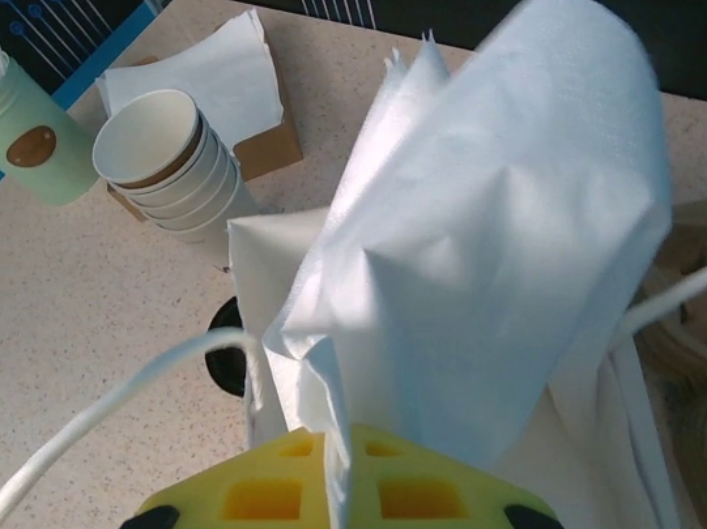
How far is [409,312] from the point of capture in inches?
4.81

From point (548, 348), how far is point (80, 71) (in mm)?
885

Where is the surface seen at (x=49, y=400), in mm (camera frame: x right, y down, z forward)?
(-304, 136, 496)

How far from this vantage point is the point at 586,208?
12.1cm

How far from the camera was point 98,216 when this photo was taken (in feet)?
1.978

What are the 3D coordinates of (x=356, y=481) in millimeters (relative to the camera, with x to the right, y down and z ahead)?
(0, 29, 69)

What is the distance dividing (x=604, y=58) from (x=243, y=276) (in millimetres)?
131

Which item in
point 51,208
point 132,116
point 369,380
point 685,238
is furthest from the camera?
point 51,208

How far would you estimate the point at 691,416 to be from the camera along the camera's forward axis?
295mm

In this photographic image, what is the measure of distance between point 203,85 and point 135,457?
0.412 meters

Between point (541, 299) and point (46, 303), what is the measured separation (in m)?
0.582

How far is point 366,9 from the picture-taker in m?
0.614

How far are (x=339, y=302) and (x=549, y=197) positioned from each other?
5.5 cm

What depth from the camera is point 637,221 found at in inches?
4.73

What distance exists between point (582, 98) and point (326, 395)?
0.312 feet

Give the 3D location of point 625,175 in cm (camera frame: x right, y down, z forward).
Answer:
(6.3, -2.0, 11.9)

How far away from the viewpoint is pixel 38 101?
551 millimetres

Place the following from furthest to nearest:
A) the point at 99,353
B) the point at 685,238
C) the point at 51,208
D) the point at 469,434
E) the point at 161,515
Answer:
the point at 51,208 > the point at 99,353 > the point at 685,238 > the point at 469,434 > the point at 161,515

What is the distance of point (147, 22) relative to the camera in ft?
2.690

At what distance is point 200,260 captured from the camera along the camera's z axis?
0.530 meters

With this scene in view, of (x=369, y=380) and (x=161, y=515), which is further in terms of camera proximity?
(x=369, y=380)

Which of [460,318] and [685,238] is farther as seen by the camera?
[685,238]
